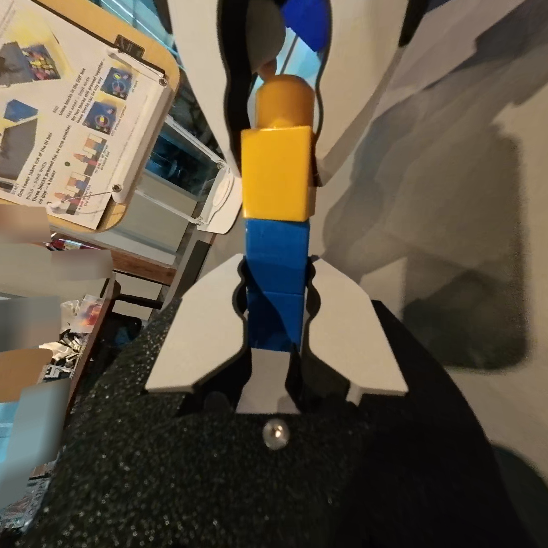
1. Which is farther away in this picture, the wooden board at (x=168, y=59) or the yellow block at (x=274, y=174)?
wooden board
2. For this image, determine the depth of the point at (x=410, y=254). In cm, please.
14
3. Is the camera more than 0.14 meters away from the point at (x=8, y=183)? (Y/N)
Y
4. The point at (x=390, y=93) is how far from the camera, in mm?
202
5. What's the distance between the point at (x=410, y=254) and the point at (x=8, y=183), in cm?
49
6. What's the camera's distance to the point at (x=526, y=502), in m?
0.08
